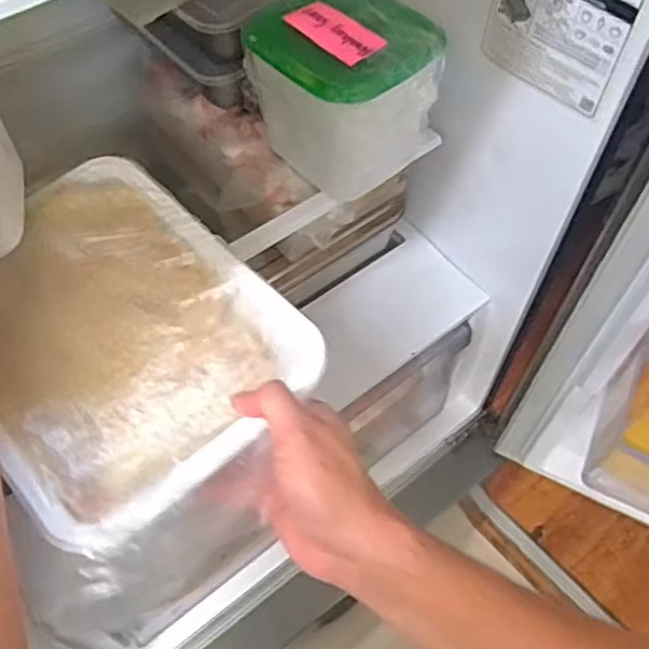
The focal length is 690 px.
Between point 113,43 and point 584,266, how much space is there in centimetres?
52.7

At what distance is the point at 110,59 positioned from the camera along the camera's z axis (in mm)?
728

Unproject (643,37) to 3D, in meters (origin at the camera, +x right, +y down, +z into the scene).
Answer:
(0.198, -0.178, 0.429)

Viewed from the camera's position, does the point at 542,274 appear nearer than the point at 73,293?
No

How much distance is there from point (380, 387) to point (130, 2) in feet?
1.365

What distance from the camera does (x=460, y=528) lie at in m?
1.441

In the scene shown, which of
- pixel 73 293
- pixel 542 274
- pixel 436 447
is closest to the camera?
pixel 73 293

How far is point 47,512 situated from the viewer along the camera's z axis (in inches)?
14.71

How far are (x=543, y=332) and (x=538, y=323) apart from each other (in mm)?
11

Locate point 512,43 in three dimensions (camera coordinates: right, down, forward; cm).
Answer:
(13.7, -20.4, 50.0)

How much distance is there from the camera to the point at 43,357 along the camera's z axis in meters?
0.432

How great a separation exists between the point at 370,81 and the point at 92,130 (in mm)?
389

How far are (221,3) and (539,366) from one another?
17.59 inches

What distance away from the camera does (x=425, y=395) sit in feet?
2.725

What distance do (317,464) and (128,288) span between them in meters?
0.187

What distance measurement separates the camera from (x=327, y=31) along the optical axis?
49.3cm

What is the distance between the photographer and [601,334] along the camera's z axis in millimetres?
587

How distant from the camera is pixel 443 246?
0.709 meters

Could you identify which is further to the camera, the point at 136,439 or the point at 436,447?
the point at 436,447

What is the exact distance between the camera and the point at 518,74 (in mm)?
514

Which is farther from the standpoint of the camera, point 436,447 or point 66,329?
point 436,447

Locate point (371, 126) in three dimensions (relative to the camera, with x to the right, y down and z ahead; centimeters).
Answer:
(3.4, -14.6, 50.6)

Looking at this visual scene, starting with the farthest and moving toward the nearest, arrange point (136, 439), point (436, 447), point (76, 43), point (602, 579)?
point (602, 579)
point (436, 447)
point (76, 43)
point (136, 439)
